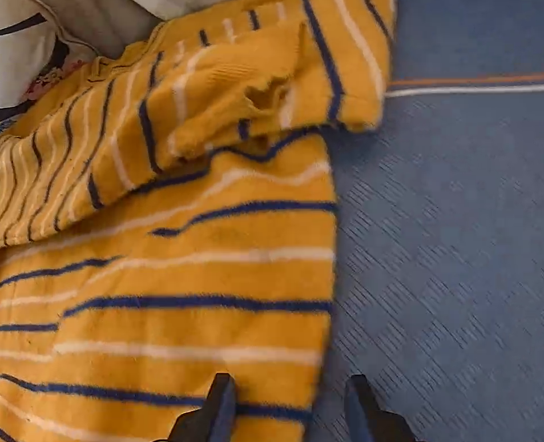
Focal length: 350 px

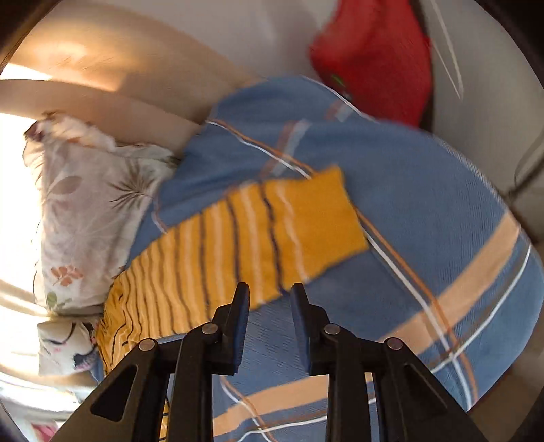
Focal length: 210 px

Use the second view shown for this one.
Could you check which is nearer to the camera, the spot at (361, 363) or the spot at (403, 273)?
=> the spot at (361, 363)
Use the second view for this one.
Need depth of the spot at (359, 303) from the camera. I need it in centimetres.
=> 16.7 centimeters
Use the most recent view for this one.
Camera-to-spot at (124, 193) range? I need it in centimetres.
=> 27.9 centimeters
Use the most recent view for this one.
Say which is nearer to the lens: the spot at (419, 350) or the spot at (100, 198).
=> the spot at (419, 350)
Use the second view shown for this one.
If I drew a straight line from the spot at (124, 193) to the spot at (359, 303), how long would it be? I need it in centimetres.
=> 36.1 centimeters
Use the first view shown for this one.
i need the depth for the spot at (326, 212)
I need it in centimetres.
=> 13.0 centimeters
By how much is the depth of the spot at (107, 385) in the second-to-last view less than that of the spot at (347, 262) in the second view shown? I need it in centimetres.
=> 7.3 centimeters
